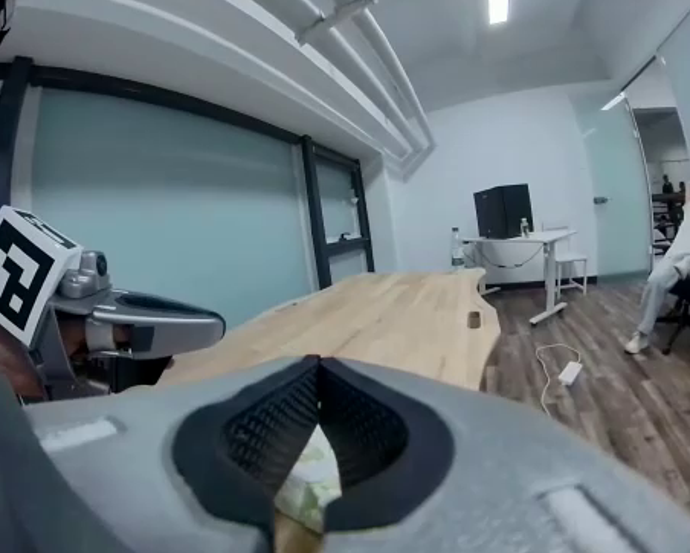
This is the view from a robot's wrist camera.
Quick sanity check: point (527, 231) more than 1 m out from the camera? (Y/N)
Y
